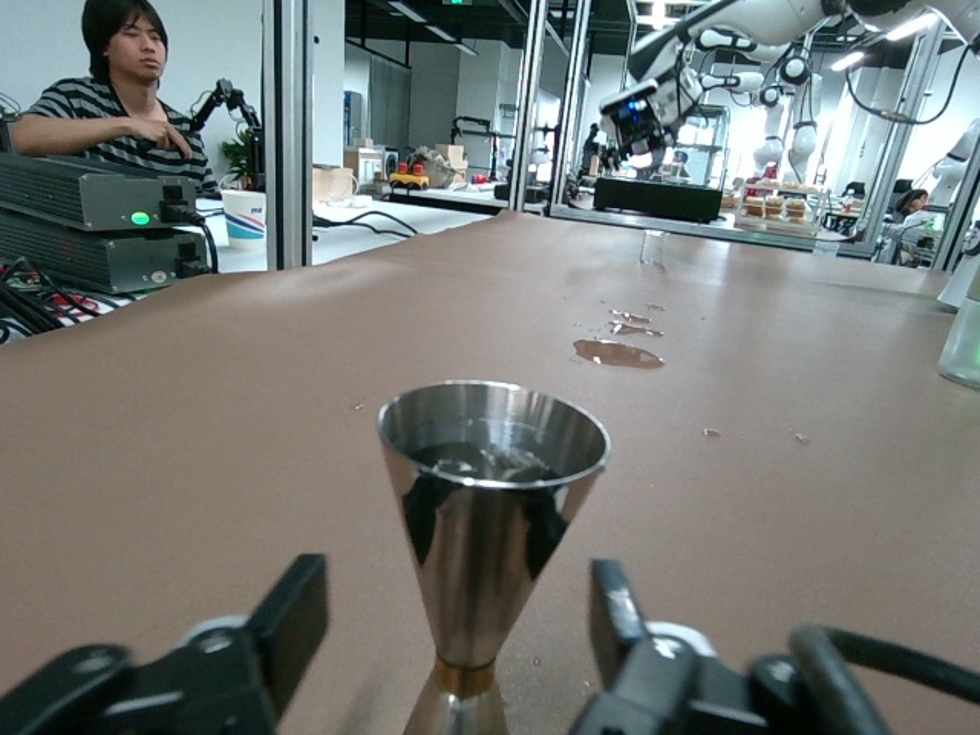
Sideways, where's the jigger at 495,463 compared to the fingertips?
Right by 0.011 m.
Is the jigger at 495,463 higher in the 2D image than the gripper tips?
Yes.
